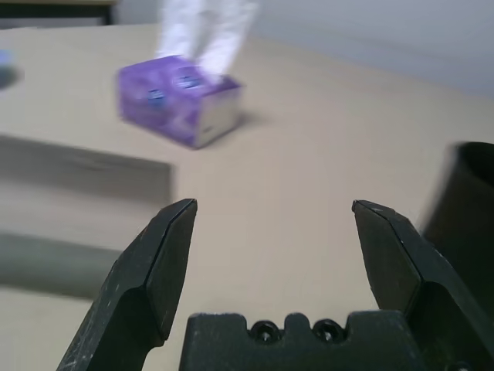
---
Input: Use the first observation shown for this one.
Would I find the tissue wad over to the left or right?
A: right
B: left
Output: B
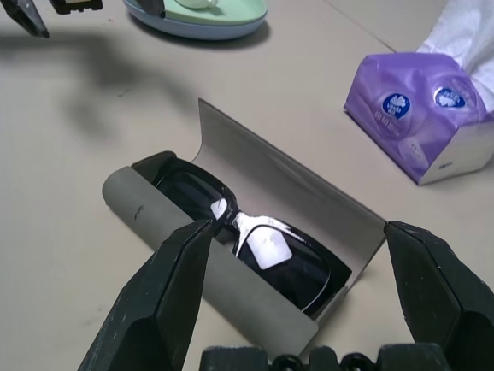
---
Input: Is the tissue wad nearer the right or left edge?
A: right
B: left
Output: A
